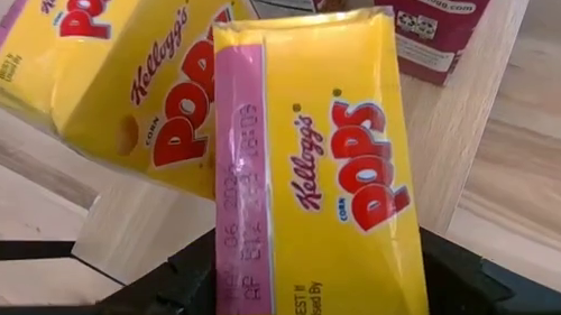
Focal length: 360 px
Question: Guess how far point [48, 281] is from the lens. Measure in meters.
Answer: Looks like 0.276 meters.

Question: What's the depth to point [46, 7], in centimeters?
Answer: 9.7 centimeters.

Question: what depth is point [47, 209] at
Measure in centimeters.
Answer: 29.0 centimeters or so.

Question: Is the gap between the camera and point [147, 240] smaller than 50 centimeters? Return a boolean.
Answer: True

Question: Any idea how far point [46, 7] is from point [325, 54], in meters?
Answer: 0.076 meters

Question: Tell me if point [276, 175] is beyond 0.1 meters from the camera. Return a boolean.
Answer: False

